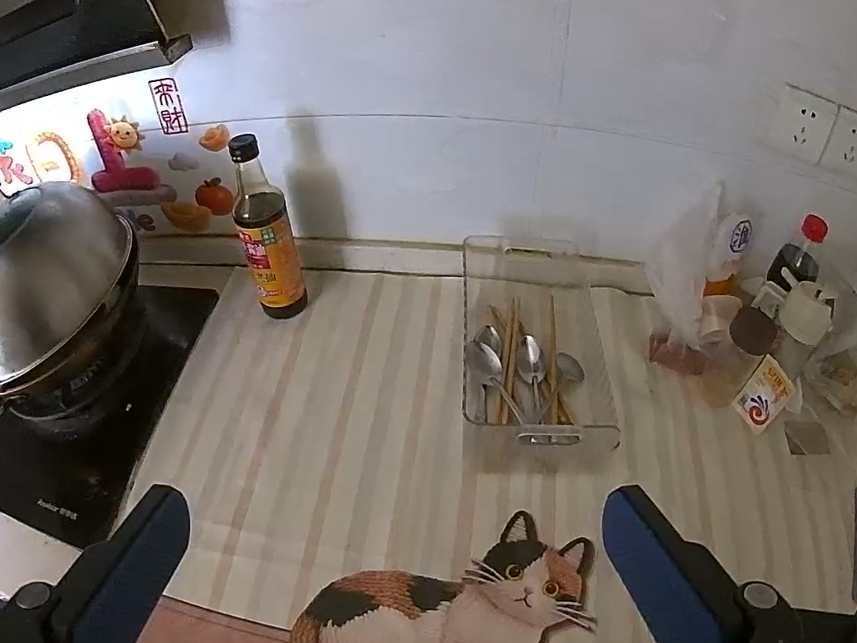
> Please check if the dark sauce bottle @ (266, 230)'s width goes beyond 100 millimeters.
no
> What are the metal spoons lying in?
A clear plastic tray
> Depth-wise, the lidded wok @ (33, 282) or the dark sauce bottle @ (266, 230): which comes first?
Pretty sure it's the lidded wok.
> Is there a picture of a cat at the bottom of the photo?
Yes, a calico cat is pictured there.
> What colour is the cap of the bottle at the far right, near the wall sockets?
Red
> Camera distance of the item @ (438, 610) (millimetres)?
It's 404 millimeters away.
